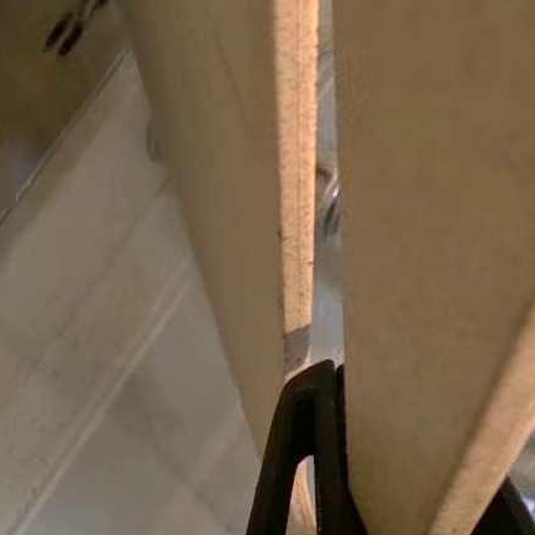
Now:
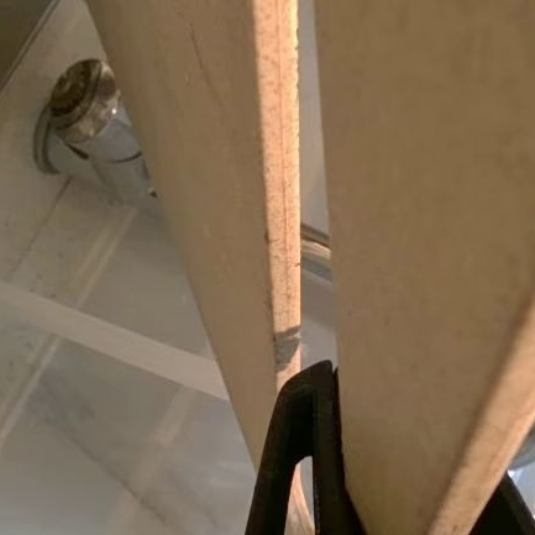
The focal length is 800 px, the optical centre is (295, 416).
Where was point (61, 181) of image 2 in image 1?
[166, 170]
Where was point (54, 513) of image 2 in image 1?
[131, 534]
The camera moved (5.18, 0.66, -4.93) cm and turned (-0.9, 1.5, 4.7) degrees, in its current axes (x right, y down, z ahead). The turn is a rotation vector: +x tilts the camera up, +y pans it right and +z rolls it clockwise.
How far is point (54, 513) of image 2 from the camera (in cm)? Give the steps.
In image 1: (131, 534)
Lens distortion: small
With the camera's turn undone = (131, 534) rotated by (0.9, -1.5, -4.7) degrees = (119, 536)
Disparity in x = 119 - 54 = 65 px
Pixels from centre = 119 - 295 = -176 px
Depth = (focal length · move right - pixels from centre · move ahead) / disparity = (800 · 5.18 - (-176) · (-4.93)) / 65 = (4144 - 867.68) / 65 = 3276.32 / 65 = 50.4 cm
